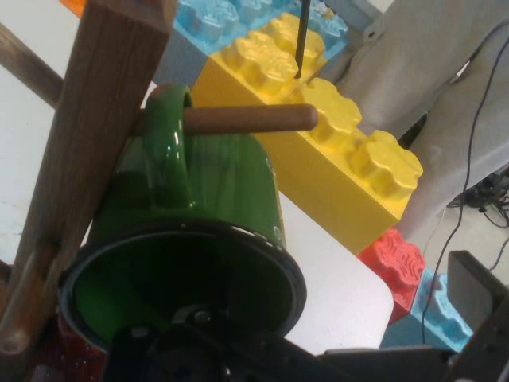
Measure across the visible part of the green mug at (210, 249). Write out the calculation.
True size: about 8.4 cm
Edges: (103, 198), (305, 295)
Size in pixels = sqrt((305 - 103)^2 + (295 - 198)^2) = 224 px
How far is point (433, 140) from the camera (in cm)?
93.1
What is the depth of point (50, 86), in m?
0.150
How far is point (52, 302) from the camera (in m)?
0.241
